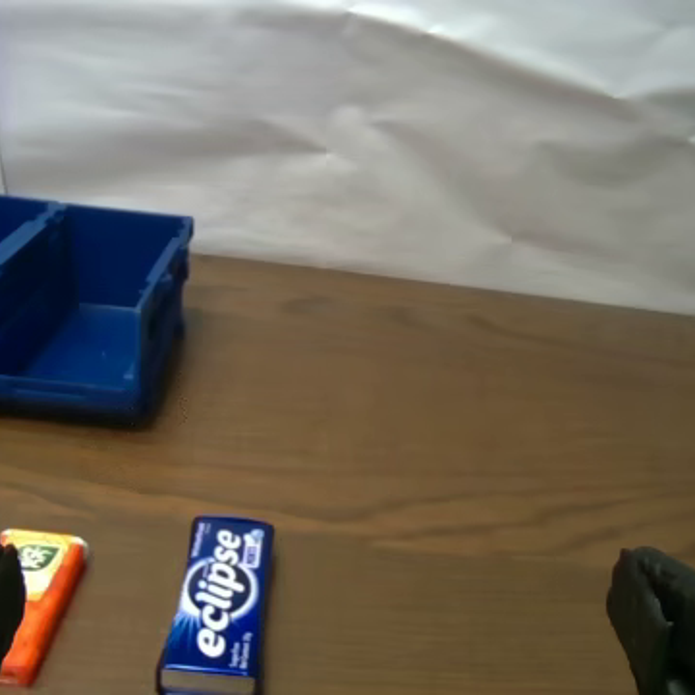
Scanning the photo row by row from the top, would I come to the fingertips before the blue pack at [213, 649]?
yes

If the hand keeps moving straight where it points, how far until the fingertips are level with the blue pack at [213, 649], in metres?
0.085 m

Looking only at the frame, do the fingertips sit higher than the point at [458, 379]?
no

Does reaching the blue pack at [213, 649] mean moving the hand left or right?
left

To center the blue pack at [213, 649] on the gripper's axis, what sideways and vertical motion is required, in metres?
left 0.044 m, then down 0.141 m

